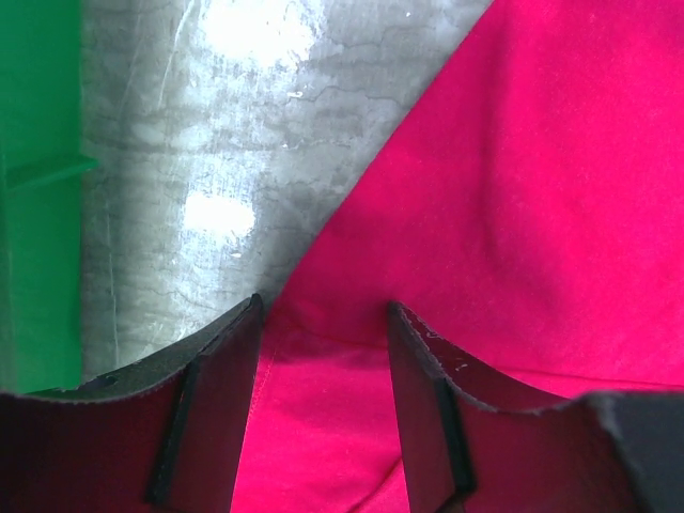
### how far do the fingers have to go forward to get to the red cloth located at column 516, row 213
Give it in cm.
1.6 cm

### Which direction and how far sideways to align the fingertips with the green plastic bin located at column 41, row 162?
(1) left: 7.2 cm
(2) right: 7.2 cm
(1)

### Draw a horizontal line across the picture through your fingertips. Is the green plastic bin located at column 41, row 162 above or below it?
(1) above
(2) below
(1)

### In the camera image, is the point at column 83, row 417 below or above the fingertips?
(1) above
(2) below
(2)

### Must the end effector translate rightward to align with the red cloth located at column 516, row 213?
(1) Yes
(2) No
(1)

